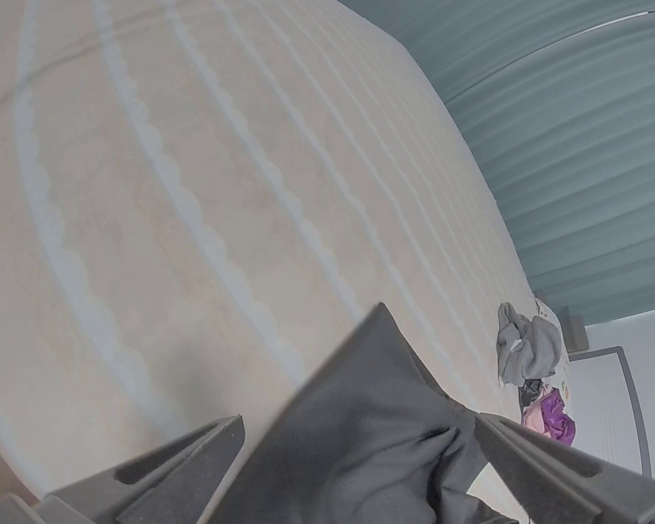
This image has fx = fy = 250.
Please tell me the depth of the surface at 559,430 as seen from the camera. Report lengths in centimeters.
Somewhere near 36.9 cm.
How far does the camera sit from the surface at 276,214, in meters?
Roughly 0.191 m.
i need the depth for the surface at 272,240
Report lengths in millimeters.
I'd estimate 181 mm.
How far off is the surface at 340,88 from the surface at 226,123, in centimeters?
Around 22.9 cm, point to point.
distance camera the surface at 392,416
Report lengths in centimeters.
Looks like 17.4 cm.
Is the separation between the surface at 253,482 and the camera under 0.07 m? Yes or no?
No
